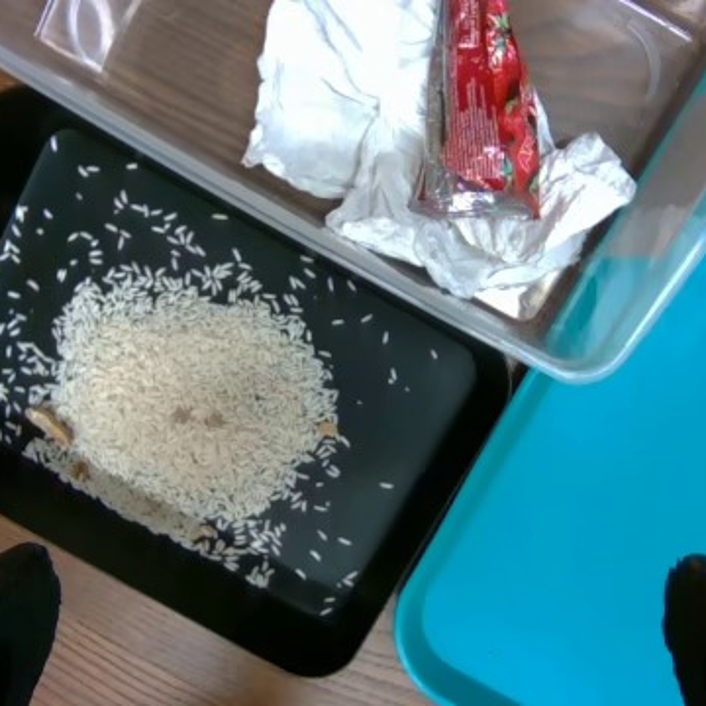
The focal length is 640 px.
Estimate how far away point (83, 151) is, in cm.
31.5
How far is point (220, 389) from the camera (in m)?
0.33
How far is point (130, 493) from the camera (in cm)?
33.6
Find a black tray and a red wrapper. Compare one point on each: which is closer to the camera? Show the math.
Black tray: pixel (308, 644), depth ≈ 32.8 cm
Red wrapper: pixel (483, 155), depth ≈ 25.7 cm
Comparison: 25.7 < 32.8
Closer: red wrapper
